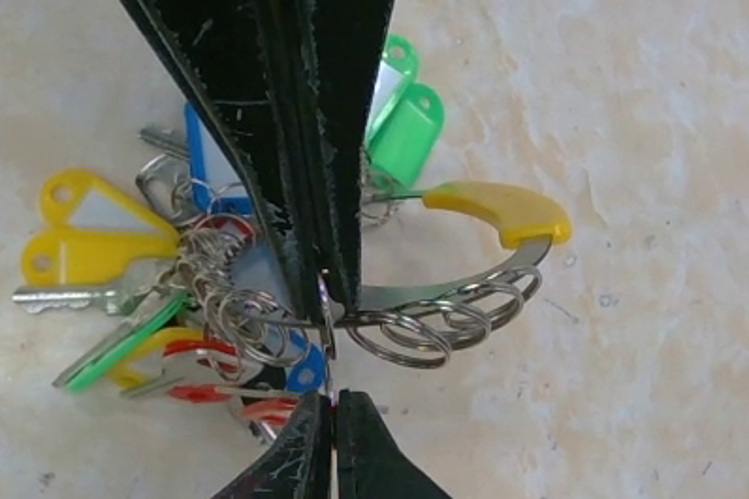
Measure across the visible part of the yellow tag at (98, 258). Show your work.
Real span ≈ 1.6 cm
Endpoints: (98, 232), (98, 283)
Span in pixels = 283 - 232 = 51 px
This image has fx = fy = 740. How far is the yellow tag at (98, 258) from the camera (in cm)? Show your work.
Depth = focal length * real span / span in pixels = 740 * 1.6 / 51 = 23.2 cm
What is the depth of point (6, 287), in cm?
22.7
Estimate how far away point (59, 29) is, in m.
0.24
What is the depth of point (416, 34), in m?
0.29
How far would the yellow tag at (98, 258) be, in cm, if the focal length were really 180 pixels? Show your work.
Depth = focal length * real span / span in pixels = 180 * 1.6 / 51 = 5.6 cm
